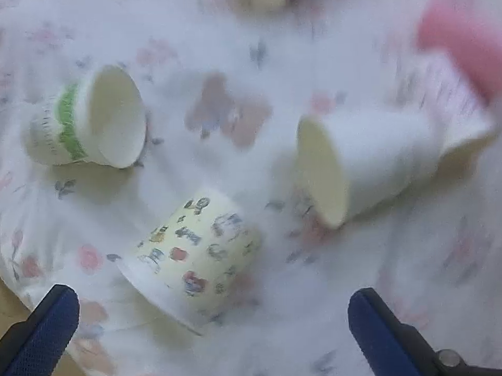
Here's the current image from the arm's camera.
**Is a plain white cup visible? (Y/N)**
Y

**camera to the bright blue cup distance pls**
There isn't a bright blue cup in this view.

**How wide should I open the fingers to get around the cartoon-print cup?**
6.3 centimetres

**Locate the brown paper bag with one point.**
This image doesn't seem to have a brown paper bag in it.

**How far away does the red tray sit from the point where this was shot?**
No red tray in view, so I can't say.

